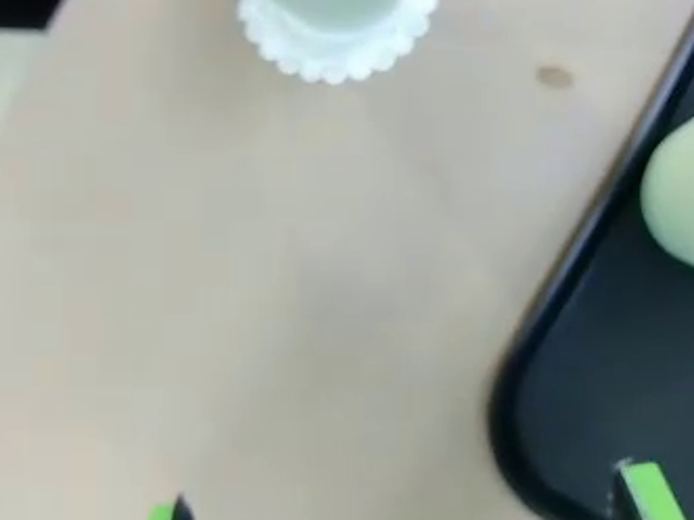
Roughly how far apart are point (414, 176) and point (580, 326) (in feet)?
0.342

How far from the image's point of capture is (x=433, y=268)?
0.354 m

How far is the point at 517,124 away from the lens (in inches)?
13.53

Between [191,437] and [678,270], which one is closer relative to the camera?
[678,270]

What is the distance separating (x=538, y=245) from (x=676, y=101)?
9.4 centimetres

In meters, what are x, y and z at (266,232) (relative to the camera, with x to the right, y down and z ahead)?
(-0.039, -0.013, 0.365)

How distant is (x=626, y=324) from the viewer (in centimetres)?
34.0

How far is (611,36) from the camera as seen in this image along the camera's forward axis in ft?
1.096

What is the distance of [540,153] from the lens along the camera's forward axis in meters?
0.343

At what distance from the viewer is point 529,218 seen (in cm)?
34.5

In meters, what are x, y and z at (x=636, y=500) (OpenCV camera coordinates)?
(0.049, 0.041, 0.120)

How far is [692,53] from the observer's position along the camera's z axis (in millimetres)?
319

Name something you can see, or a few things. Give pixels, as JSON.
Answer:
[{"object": "white scalloped coaster", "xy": [348, 32]}]

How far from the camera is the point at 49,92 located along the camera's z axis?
0.378m

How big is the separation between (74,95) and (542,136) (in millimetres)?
237

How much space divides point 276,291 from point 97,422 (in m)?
0.124

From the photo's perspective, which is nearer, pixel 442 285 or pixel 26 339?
pixel 442 285
